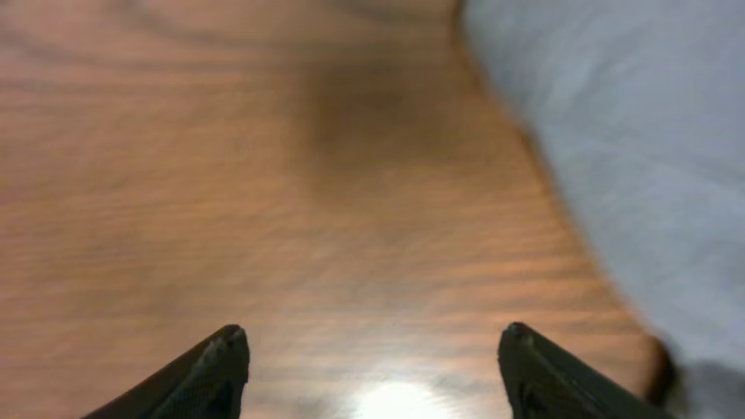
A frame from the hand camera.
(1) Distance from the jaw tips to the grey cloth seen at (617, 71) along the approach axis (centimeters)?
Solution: Estimated 16.3 cm.
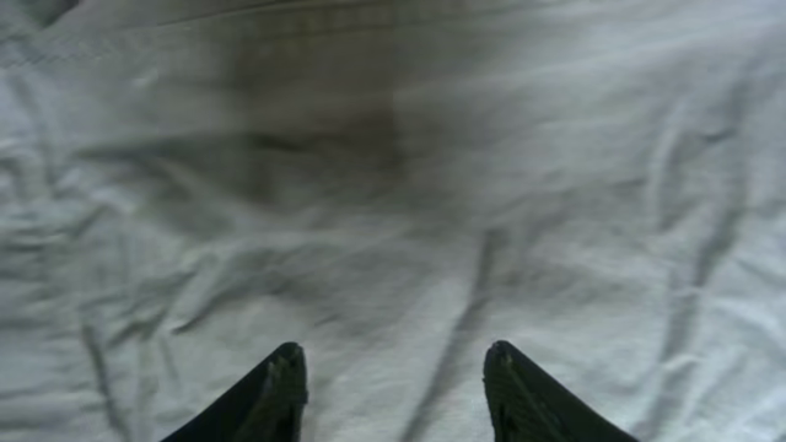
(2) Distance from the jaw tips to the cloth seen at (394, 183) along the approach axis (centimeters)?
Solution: Estimated 7.3 cm.
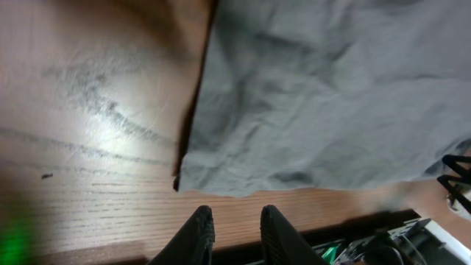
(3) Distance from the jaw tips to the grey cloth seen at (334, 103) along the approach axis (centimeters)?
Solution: Estimated 11.7 cm.
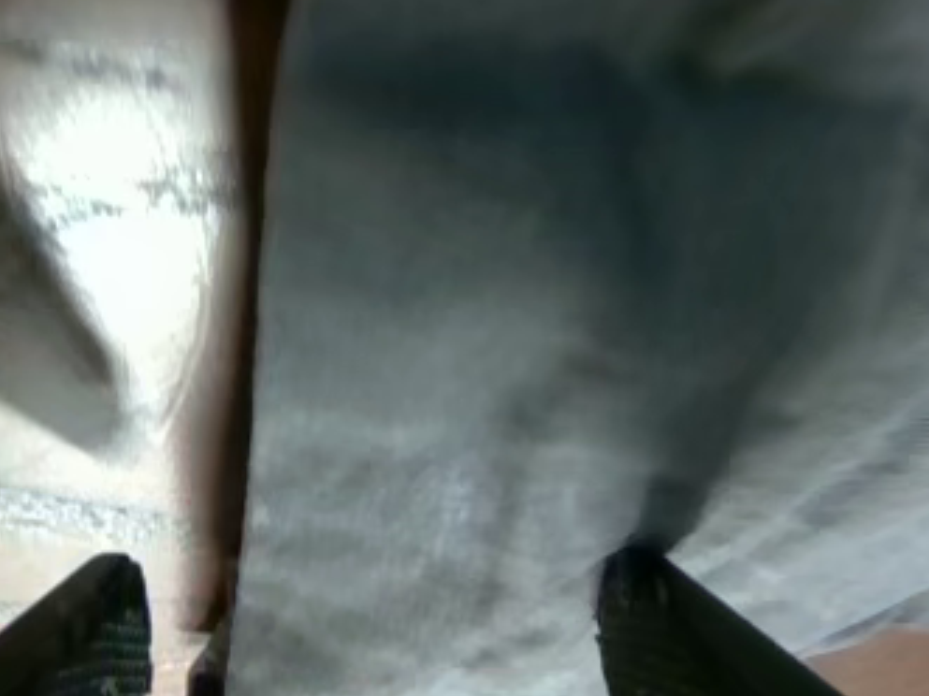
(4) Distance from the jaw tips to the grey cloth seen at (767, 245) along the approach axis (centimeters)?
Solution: Estimated 1.7 cm.
